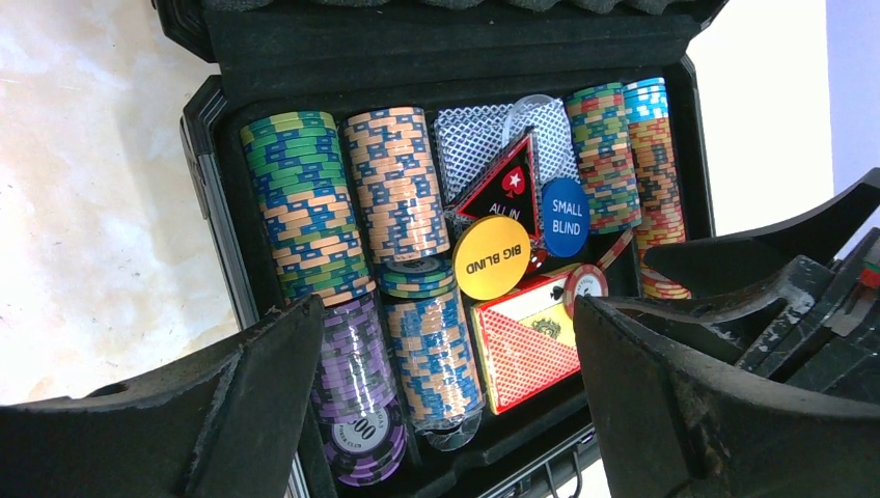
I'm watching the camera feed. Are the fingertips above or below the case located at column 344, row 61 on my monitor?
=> below
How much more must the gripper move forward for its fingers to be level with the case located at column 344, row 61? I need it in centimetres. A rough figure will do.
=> 9 centimetres
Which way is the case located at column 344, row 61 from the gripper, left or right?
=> left
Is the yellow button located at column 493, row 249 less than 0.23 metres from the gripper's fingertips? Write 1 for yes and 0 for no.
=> 1
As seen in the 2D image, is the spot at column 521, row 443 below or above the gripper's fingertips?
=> below
